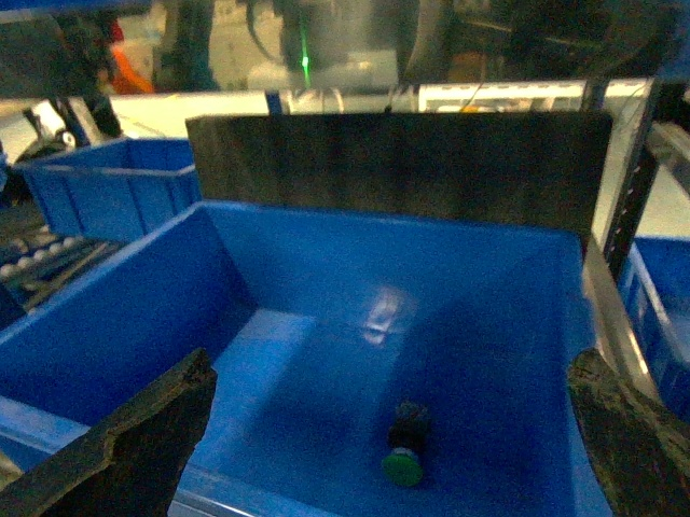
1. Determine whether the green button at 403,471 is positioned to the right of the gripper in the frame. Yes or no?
Yes.
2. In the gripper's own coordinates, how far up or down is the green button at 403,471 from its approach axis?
0.283 m down.
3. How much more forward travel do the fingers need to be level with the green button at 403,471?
0.164 m.
